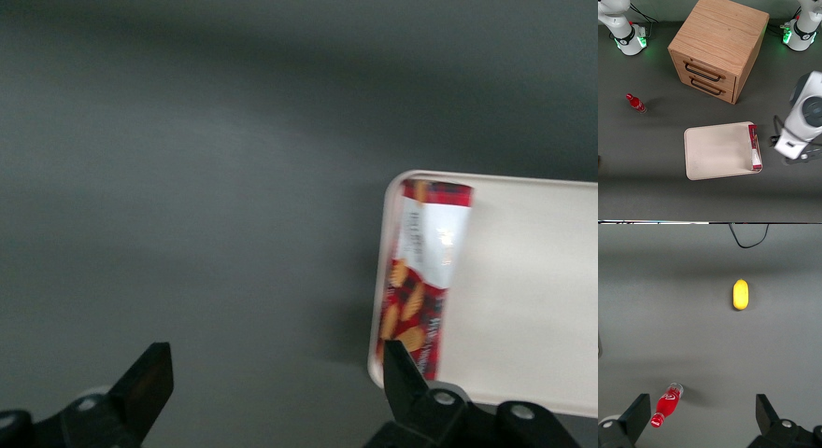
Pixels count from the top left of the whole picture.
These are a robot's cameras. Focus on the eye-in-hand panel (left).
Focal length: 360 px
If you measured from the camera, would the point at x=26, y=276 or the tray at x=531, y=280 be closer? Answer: The tray at x=531, y=280 is closest.
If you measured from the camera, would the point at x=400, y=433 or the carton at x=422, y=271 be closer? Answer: The point at x=400, y=433 is closest.
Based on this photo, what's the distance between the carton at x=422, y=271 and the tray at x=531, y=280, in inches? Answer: I'd say 5.5 inches.
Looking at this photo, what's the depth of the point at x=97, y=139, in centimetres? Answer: I'd say 43.8 centimetres.
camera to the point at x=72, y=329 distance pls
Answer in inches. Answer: The point at x=72, y=329 sits about 18.7 inches away.
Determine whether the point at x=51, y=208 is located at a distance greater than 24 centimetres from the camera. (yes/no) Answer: yes
